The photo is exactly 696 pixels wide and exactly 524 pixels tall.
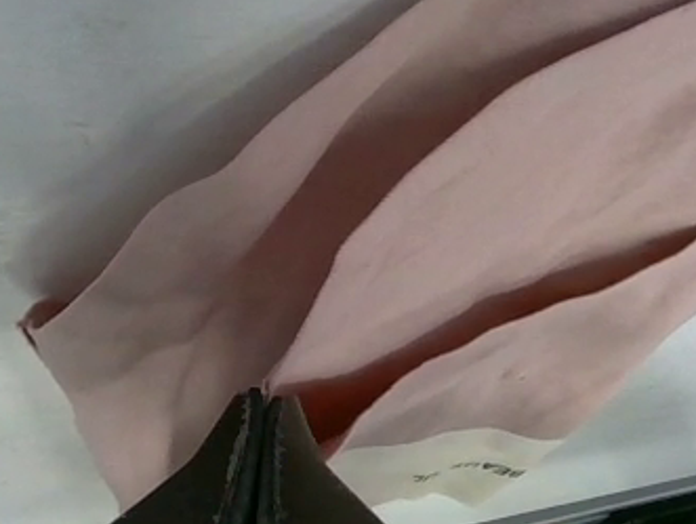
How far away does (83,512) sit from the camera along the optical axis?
0.248 metres

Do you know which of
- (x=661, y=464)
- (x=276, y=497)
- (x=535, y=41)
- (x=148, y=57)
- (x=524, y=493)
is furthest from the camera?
(x=661, y=464)

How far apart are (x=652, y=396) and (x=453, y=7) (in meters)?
0.259

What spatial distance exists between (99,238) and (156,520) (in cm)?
7.4

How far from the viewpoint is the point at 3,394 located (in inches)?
7.04

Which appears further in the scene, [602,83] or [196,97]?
[602,83]

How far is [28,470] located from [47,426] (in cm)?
2.5

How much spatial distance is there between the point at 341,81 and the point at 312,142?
0.012 meters

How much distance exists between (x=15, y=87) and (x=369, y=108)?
0.056 m

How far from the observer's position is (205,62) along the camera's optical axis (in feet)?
0.406

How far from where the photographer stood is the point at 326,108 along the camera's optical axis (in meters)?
0.135

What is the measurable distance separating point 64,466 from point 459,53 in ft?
0.502

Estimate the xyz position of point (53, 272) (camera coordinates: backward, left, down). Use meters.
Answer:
(-0.151, 0.055, 0.002)

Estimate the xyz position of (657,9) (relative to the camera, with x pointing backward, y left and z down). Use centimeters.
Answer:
(-14.4, -5.2, -4.2)

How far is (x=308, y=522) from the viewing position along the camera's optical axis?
0.281 feet

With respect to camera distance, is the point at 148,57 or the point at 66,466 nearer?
the point at 148,57

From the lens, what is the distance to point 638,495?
0.514 m

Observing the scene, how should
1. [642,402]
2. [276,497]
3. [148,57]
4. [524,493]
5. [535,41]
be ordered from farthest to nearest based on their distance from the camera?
[524,493] → [642,402] → [535,41] → [148,57] → [276,497]

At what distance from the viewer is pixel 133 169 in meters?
0.137

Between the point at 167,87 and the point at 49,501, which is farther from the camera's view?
the point at 49,501

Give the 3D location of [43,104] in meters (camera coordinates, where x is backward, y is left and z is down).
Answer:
(-0.119, 0.045, -0.023)

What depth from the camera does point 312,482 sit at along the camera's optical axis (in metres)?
0.098

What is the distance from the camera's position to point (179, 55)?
0.121 m
